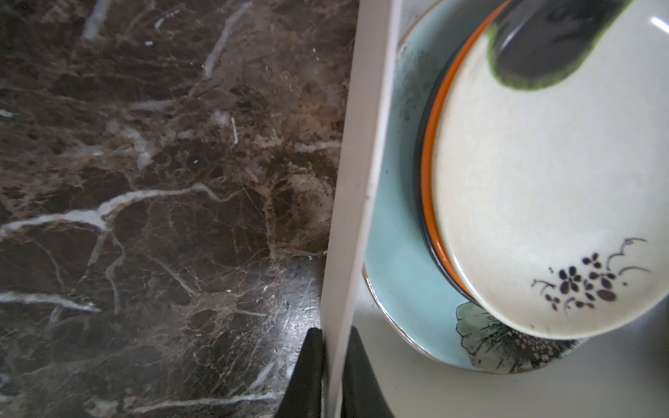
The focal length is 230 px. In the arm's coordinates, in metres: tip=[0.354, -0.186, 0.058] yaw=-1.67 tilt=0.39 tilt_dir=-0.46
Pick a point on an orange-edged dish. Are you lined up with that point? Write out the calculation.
Orange-edged dish: at (427, 152)
Spot straight below the gripper: (329, 344)
Error right in the picture ≈ 0.045 m
Error up in the picture ≈ 0.073 m
Picture right, in the arm's axes = (cos(yaw), sin(yaw)) = (cos(-1.67), sin(-1.67)) = (-0.099, -0.995)
Picture up, in the arm's axes = (-sin(yaw), cos(yaw)) = (0.995, -0.099)
Move = error right × picture right + error up × picture up = 0.045 × (-0.099, -0.995) + 0.073 × (0.995, -0.099) = (0.068, -0.052) m
Target = tip + move = (0.354, -0.186) + (0.068, -0.052) = (0.422, -0.238) m
Length of the move = √(0.068² + (-0.052)²) = 0.086 m
Lined up (within 0.02 m)? 0.086 ≥ 0.02, so no
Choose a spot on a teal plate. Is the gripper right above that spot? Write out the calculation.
Teal plate: at (394, 275)
Spot straight below the gripper: (329, 344)
Error right in the picture ≈ 0.039 m
Error up in the picture ≈ 0.014 m
Picture right, in the arm's axes = (cos(yaw), sin(yaw)) = (cos(-1.67), sin(-1.67)) = (-0.099, -0.995)
Picture up, in the arm's axes = (-sin(yaw), cos(yaw)) = (0.995, -0.099)
Move = error right × picture right + error up × picture up = 0.039 × (-0.099, -0.995) + 0.014 × (0.995, -0.099) = (0.010, -0.040) m
Target = tip + move = (0.354, -0.186) + (0.010, -0.040) = (0.364, -0.226) m
Length of the move = √(0.010² + (-0.040)²) = 0.041 m
Lined up (within 0.02 m)? 0.041 ≥ 0.02, so no
